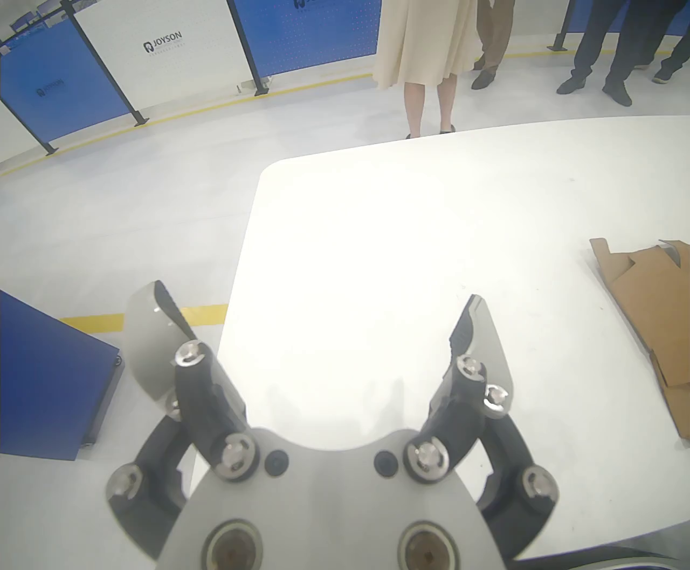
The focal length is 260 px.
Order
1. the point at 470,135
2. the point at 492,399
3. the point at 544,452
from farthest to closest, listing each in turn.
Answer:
the point at 470,135
the point at 544,452
the point at 492,399

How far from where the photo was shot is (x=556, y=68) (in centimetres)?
187.4

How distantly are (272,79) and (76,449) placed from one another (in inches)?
128.92

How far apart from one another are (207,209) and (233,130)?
1023 millimetres

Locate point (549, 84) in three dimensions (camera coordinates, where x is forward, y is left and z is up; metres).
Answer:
(1.730, -1.564, 1.462)

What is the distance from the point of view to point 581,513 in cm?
17.8

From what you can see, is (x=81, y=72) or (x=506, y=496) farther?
(x=81, y=72)

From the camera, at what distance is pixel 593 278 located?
0.936 ft

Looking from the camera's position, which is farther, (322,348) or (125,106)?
(125,106)

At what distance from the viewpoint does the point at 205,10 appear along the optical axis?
2.009 meters

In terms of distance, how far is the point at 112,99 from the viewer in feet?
8.213

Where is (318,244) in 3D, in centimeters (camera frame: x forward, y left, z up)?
(38.9, 2.5, 6.1)

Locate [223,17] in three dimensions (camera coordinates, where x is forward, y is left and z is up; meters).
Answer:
(2.066, 0.966, 2.322)

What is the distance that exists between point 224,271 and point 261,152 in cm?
107.7

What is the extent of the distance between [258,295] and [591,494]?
0.387 m

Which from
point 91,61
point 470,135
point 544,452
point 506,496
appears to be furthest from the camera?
point 91,61

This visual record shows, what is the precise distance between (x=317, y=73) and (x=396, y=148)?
107.22 inches

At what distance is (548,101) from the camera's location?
5.242 feet

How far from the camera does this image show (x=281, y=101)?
92.99 inches

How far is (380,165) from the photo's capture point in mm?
475

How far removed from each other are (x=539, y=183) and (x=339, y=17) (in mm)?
2786

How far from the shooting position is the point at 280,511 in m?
0.051

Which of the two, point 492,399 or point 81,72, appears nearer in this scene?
point 492,399
